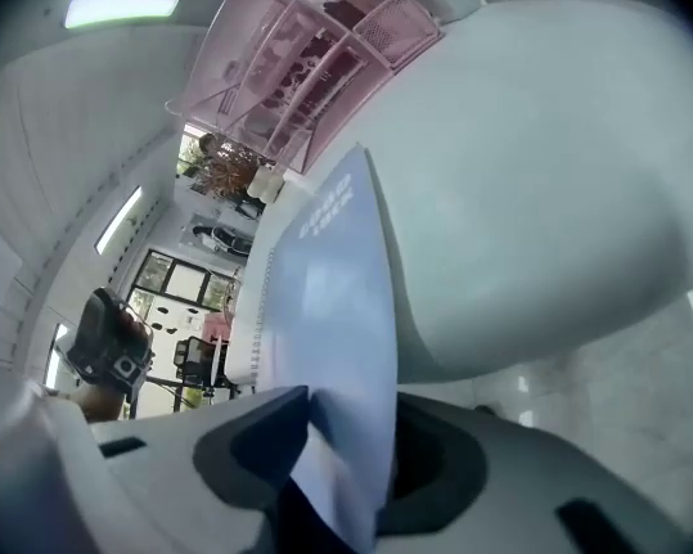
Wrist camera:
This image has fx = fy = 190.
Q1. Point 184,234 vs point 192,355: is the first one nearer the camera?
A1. No

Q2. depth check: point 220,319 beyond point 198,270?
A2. No

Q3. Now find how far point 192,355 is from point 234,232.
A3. The distance is about 3.4 m.

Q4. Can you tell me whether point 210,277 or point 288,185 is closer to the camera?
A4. Point 288,185, by the look of it.

